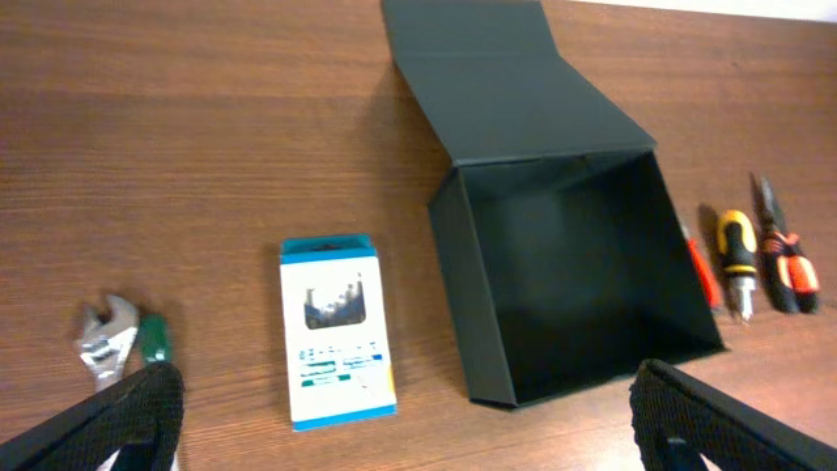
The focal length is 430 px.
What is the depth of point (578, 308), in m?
0.405
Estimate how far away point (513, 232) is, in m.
0.413
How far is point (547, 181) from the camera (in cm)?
40.3
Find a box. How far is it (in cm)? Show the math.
Position in the image: (577, 301)
Edge pixels: (431, 208), (654, 157)
Size in the image = √((654 - 431)² + (208 - 157)²) = 229 px
Actual size ≈ 21.2 cm
Depth = focal length · actual size / size in the image = 430 · 21.2 / 229 = 39.8 cm
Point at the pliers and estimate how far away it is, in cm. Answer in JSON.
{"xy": [789, 267], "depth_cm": 47.7}
